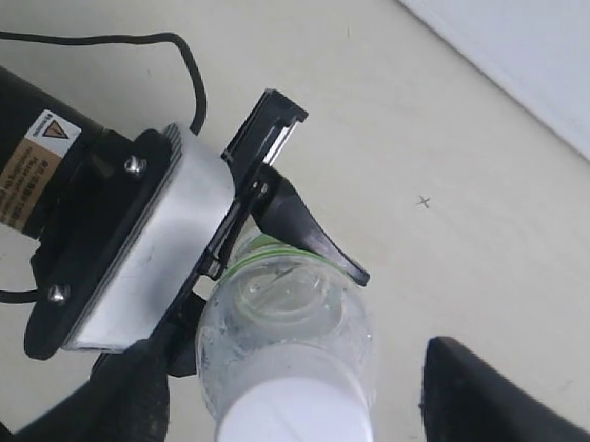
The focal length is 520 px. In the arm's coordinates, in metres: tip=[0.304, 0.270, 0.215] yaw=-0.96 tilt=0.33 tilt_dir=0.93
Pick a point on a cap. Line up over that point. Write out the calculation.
Cap: pixel (293, 436)
Spot straight below the gripper: (301, 359)
Offset right in the picture ≈ -0.002 m
Offset up in the picture ≈ -0.018 m
Picture right, in the arm's axes = (cos(yaw), sin(yaw)) = (cos(-0.96), sin(-0.96)) = (0.574, -0.819)
Picture up, in the arm's axes = (-sin(yaw), cos(yaw)) = (0.819, 0.574)
Move = offset right × picture right + offset up × picture up = -0.002 × (0.574, -0.819) + (-0.018) × (0.819, 0.574) = (-0.016, -0.009) m
Goal = tip + move = (0.304, 0.270) + (-0.016, -0.009) = (0.288, 0.261) m
Length of the move = √((-0.016)² + (-0.009)²) = 0.018 m
Lined up before moving (within 0.02 m)? 0.018 < 0.02, so yes
